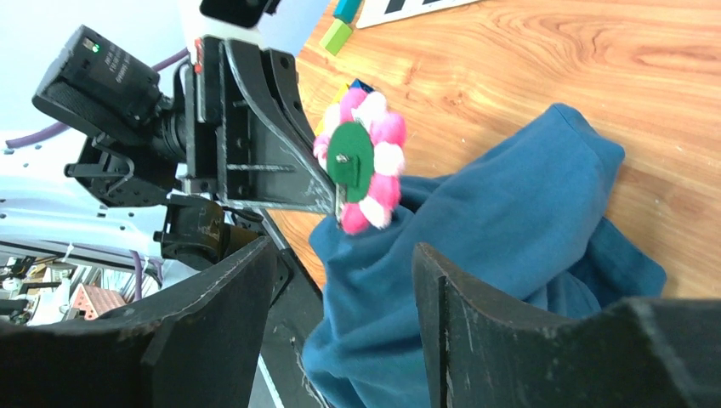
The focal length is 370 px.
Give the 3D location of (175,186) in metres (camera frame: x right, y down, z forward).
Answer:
(-0.162, -0.014, 0.325)

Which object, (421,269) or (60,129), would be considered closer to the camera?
(421,269)

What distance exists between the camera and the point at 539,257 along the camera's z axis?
19.3cm

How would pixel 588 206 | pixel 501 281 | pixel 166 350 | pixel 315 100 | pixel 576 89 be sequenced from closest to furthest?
pixel 166 350, pixel 501 281, pixel 588 206, pixel 576 89, pixel 315 100

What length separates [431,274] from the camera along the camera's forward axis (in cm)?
10.4

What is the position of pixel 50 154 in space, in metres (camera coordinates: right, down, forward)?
(-0.271, -0.042, 0.320)

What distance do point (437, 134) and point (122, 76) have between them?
0.969 ft

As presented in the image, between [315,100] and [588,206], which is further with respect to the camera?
[315,100]

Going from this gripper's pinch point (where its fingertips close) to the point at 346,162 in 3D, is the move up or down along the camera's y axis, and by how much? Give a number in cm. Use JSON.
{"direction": "up", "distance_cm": 3.7}

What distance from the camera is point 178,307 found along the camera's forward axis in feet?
0.258

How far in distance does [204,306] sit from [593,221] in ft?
0.711

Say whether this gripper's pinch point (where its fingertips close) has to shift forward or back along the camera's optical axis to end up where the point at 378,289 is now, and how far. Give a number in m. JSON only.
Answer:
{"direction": "forward", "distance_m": 0.052}

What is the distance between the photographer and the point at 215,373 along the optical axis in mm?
86

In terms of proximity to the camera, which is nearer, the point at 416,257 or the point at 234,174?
the point at 416,257

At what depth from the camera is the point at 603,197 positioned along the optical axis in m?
0.218

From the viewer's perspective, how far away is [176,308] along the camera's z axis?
0.077 meters

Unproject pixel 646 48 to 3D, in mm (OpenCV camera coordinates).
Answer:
(231, -123, 288)

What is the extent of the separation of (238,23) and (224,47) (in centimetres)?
3.3

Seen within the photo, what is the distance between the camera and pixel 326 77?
1.977 ft

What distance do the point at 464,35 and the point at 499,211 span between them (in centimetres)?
28.9

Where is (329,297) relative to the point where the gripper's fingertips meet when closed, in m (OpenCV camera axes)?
(-0.009, 0.032, 0.044)

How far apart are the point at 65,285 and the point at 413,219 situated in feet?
4.660

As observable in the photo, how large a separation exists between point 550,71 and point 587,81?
36mm

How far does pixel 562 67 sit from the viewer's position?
33.1cm

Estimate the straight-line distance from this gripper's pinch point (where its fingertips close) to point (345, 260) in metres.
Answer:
0.066

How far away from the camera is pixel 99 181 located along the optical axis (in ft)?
1.025

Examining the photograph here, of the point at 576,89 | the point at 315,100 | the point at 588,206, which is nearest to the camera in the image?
the point at 588,206
